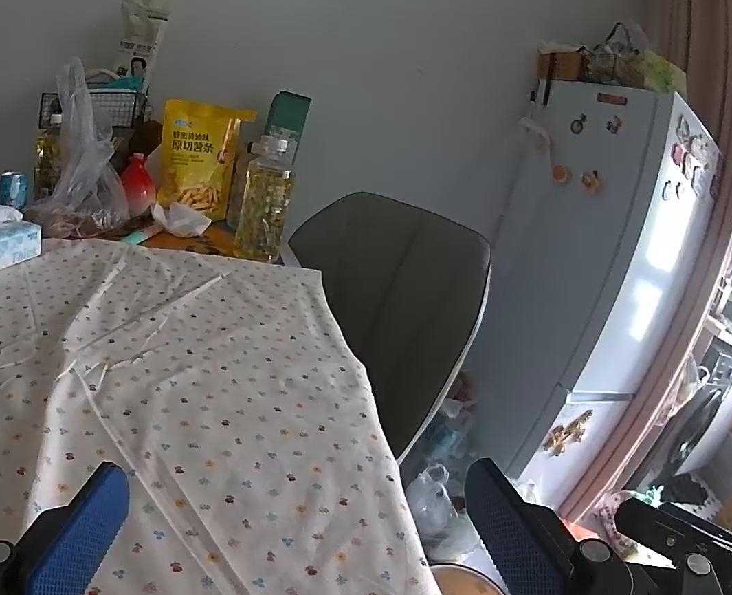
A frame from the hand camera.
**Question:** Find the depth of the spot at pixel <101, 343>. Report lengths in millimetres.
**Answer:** Its depth is about 384 mm.

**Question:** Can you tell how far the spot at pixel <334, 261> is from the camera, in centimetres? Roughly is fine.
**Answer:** Looks like 96 cm.

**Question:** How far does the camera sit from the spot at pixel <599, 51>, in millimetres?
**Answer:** The camera is 976 mm from the spot at pixel <599, 51>.

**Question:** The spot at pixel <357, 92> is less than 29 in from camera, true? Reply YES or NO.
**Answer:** NO

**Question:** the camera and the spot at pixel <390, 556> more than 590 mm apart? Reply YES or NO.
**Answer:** NO

